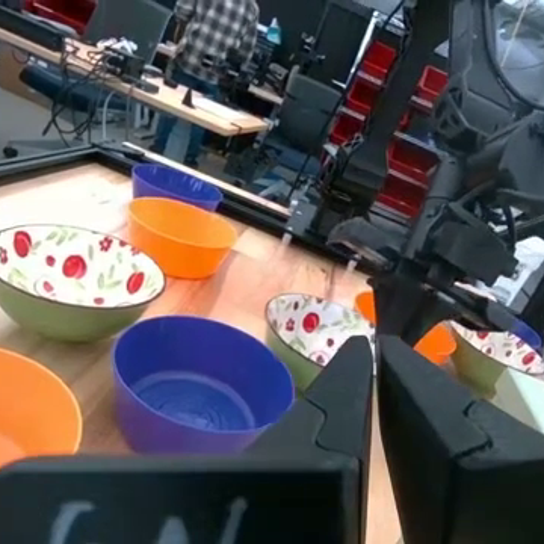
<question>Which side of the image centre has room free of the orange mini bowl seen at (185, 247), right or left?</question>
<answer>Right</answer>
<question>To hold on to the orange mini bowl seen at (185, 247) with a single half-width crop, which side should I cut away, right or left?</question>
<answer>Right</answer>
